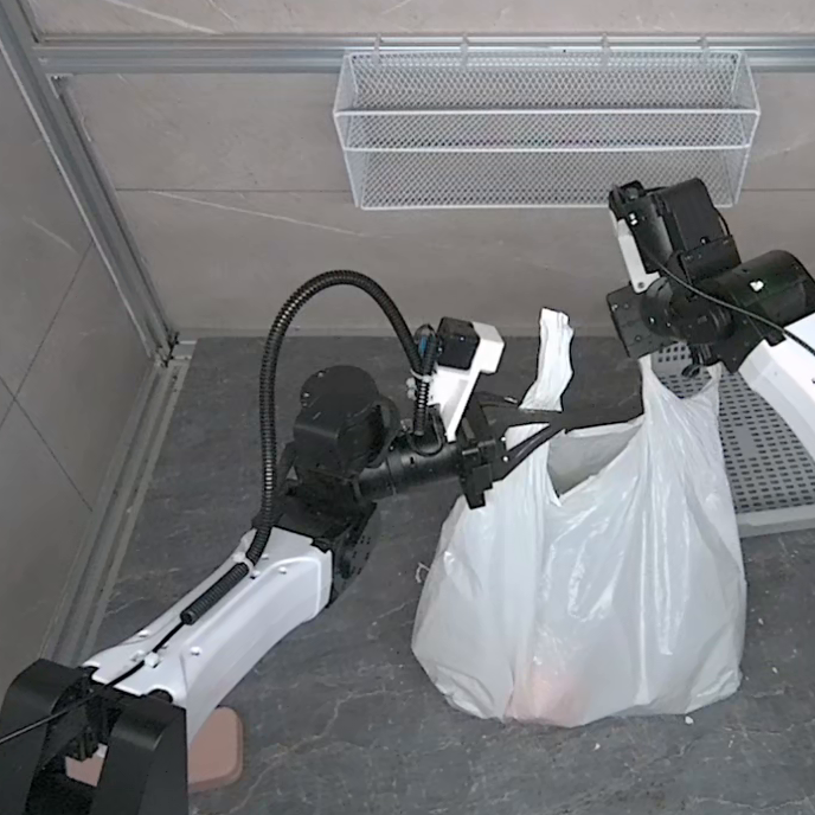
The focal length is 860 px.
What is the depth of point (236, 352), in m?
1.223
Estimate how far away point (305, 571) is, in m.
0.590
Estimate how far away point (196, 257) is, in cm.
115.9
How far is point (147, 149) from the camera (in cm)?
103.9
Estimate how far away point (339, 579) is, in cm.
64.0
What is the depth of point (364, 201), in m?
0.966
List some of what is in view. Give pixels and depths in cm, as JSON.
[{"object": "white plastic bag", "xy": [594, 575], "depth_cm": 82.0}]
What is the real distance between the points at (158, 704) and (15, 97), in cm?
78.5
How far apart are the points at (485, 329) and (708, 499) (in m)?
0.309
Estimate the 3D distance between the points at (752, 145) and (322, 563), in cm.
60.8
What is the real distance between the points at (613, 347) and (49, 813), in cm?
54.1
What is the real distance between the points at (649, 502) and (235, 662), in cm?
43.3
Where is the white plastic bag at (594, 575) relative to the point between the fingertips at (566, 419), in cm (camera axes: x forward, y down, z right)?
8.0, 14.8, 2.9
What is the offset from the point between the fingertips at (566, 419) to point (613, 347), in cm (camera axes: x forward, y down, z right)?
5.0, -6.5, 4.4
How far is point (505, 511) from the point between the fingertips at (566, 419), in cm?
9.9
